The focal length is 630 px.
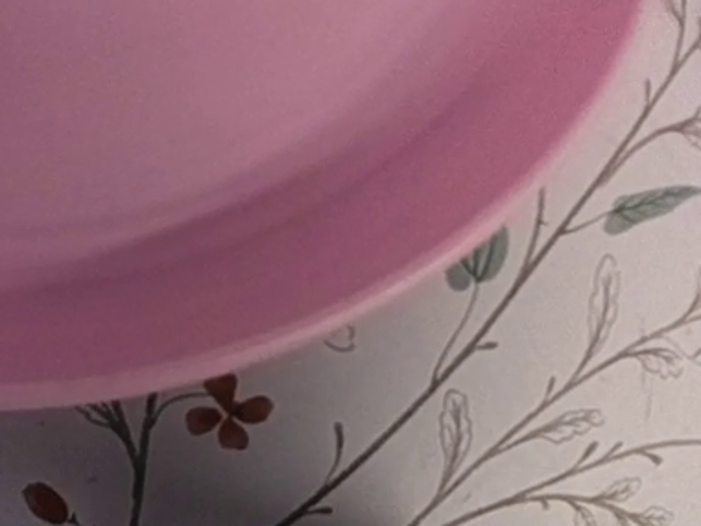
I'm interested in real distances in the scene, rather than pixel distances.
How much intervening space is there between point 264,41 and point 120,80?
0.022 m

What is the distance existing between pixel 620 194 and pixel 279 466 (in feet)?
0.256

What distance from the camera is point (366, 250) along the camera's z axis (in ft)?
0.245

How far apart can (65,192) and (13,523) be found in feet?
0.176

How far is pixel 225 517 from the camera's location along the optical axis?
0.303 ft

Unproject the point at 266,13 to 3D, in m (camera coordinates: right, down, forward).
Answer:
(-0.012, -0.038, 0.090)

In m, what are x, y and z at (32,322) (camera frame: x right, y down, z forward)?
(-0.038, 0.007, 0.069)

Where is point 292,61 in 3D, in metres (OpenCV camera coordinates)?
(-0.008, -0.030, 0.091)

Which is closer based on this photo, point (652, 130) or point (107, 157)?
point (107, 157)

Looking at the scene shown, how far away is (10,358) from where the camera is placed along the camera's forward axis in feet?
0.207

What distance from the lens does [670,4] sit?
116 mm

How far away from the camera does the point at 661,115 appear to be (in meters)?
0.114

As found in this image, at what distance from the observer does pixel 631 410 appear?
0.112m

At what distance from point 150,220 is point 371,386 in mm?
43

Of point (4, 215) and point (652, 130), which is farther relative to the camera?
point (652, 130)

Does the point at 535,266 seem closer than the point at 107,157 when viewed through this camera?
No

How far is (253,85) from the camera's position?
9.0 centimetres

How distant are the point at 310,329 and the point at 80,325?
0.027 m

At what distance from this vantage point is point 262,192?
8.8cm

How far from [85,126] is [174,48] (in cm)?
1.7

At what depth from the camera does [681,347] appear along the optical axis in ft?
0.377
